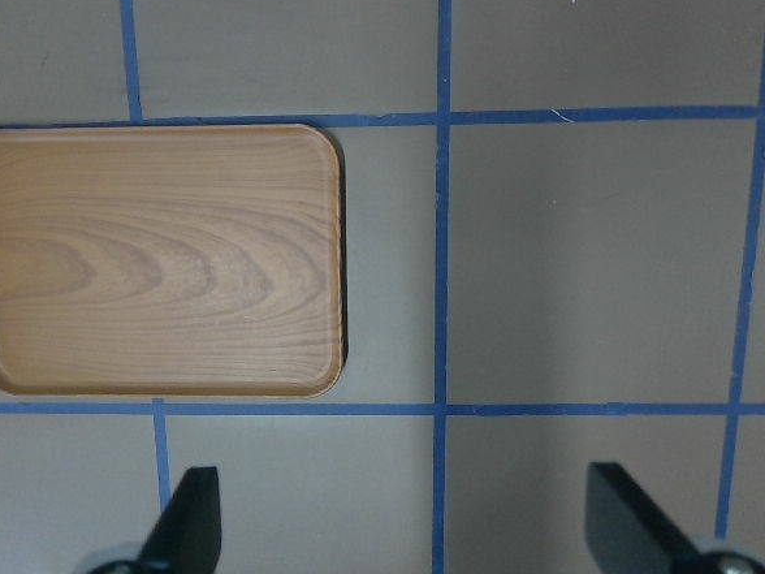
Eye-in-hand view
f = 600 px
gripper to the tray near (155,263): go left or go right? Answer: left
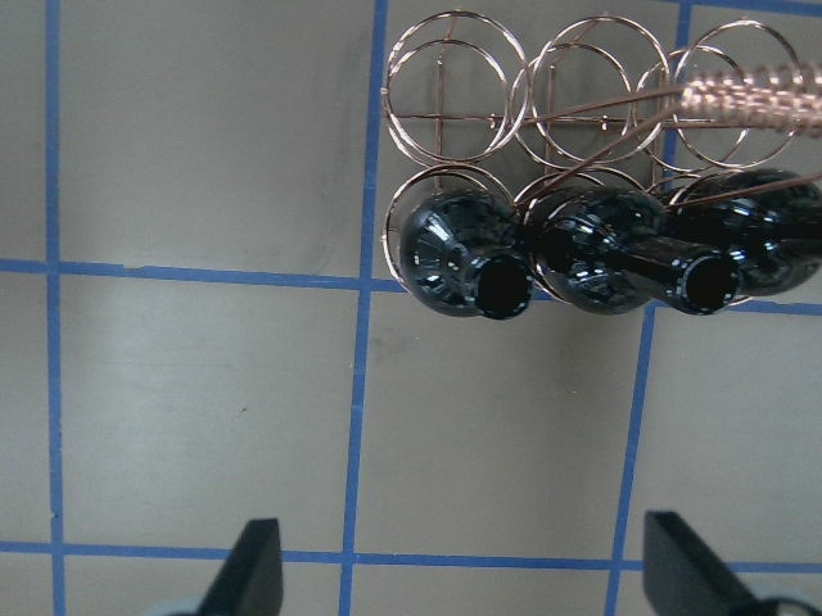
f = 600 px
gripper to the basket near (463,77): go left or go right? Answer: right
